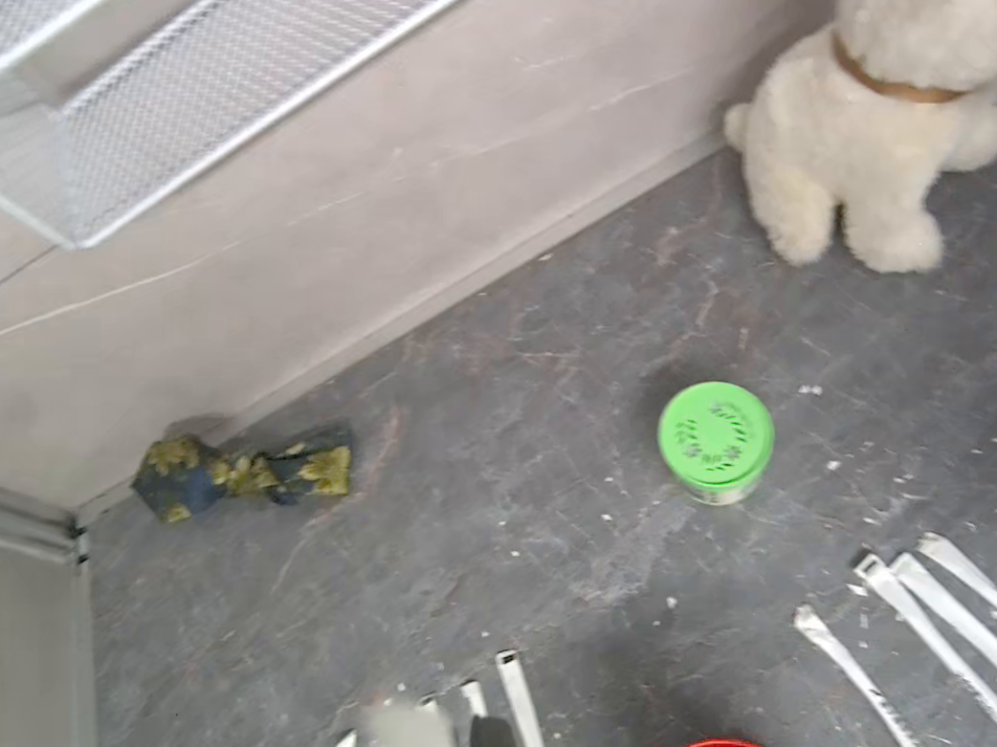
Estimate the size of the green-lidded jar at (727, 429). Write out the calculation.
True size ~ 6.9 cm
Edge pixels: (678, 477), (759, 400)
Apparent size = sqrt((759 - 678)**2 + (477 - 400)**2) = 112 px
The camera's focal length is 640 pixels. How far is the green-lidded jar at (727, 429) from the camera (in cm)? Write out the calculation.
Depth = focal length * true size / apparent size = 640 * 6.9 / 112 = 39.4 cm
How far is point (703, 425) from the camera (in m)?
0.418
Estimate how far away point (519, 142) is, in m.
0.520
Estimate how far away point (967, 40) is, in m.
0.332
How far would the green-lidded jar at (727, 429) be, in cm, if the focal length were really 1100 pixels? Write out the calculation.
Depth = focal length * true size / apparent size = 1100 * 6.9 / 112 = 67.8 cm
